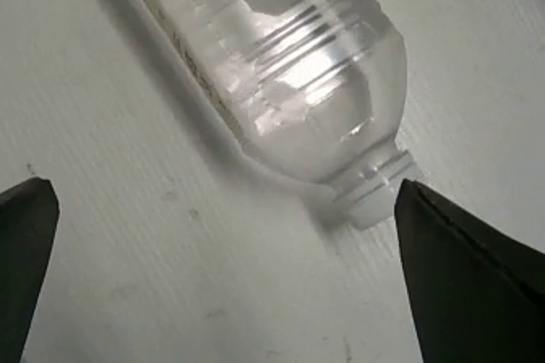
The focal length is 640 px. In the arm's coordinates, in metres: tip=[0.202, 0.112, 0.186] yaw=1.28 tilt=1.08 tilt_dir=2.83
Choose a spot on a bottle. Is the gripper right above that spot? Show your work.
Bottle: at (281, 34)
Going straight down, the gripper lands at: (227, 224)
Offset right in the picture: about 0.022 m
Offset up in the picture: about 0.074 m
Picture right, in the arm's axes = (cos(yaw), sin(yaw)) = (cos(1.28), sin(1.28)) = (0.287, 0.958)
Picture up, in the arm's axes = (-sin(yaw), cos(yaw)) = (-0.958, 0.287)
Move = offset right * picture right + offset up * picture up = 0.022 * (0.287, 0.958) + 0.074 * (-0.958, 0.287) = (-0.065, 0.042) m
Goal = tip + move = (0.202, 0.112) + (-0.065, 0.042) = (0.137, 0.154) m
Distance to move = sqrt((-0.065)^2 + 0.042^2) = 0.077 m
Lined up (within 0.02 m)? 0.077 >= 0.02, so no
